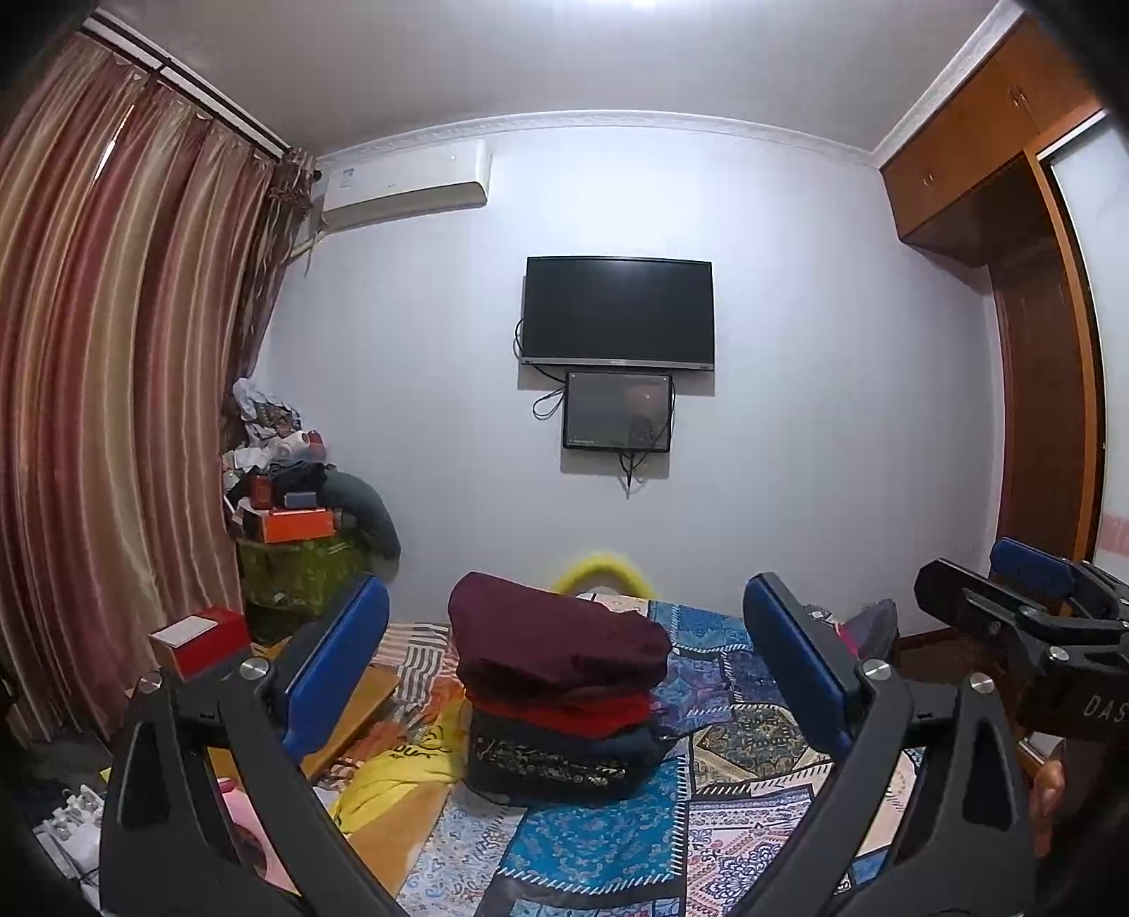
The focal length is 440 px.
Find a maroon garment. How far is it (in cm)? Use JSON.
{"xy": [558, 639], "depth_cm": 47.0}
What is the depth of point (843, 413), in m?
1.521
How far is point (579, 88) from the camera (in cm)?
133.7
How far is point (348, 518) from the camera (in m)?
1.499
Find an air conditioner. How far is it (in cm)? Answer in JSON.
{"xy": [406, 184], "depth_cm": 148.7}
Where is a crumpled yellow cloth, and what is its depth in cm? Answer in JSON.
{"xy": [403, 769], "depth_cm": 44.4}
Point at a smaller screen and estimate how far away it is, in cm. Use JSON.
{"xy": [618, 411], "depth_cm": 153.8}
